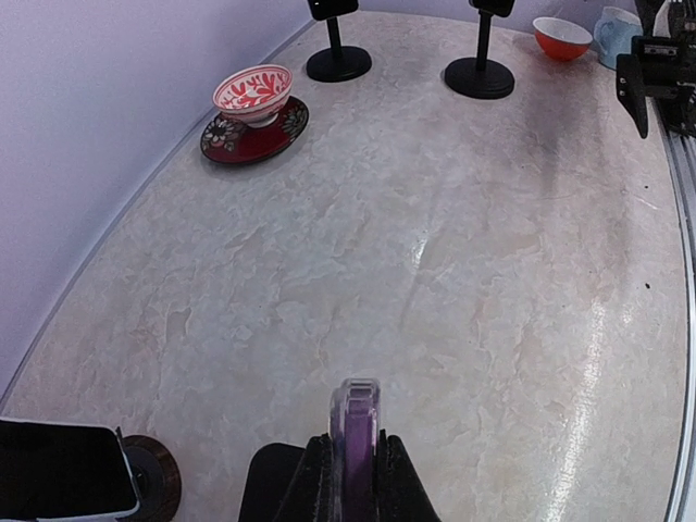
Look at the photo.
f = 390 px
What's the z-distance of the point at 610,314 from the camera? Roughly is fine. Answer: 31 centimetres.
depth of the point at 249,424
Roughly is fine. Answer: 30 centimetres.
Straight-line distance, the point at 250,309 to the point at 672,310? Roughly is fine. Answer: 44 centimetres.
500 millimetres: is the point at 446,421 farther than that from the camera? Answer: Nope.
